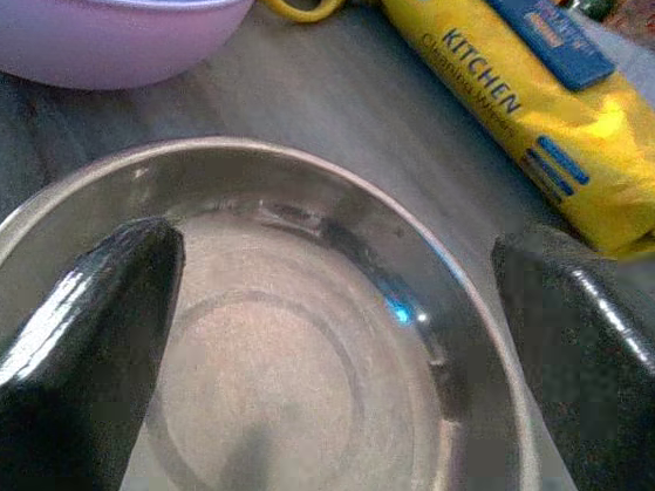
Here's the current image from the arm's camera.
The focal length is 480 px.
What's the distance from my viewpoint to the spot at pixel column 357, row 82?
a: 14.7 cm
b: 28.0 cm
b
closest to cam between the spot at pixel column 568, row 195 and the spot at pixel column 272, row 129?
a: the spot at pixel column 568, row 195
b: the spot at pixel column 272, row 129
b
I'd like to know the distance between the spot at pixel column 306, row 70 and the spot at pixel column 463, row 143.
a: 30.7 cm
b: 18.2 cm
c: 10.8 cm
d: 6.4 cm
c
Range to the spot at pixel column 306, row 70?
a: 26.2 cm
b: 11.9 cm
c: 8.0 cm
d: 17.7 cm
a
Let me know the depth of the spot at pixel column 286, row 40.
a: 17.0 cm
b: 6.7 cm
c: 10.6 cm
d: 27.0 cm
d
Tell me how far into the scene the spot at pixel column 463, row 143 sits, measured from the camera.
a: 29.5 cm
b: 20.9 cm
a
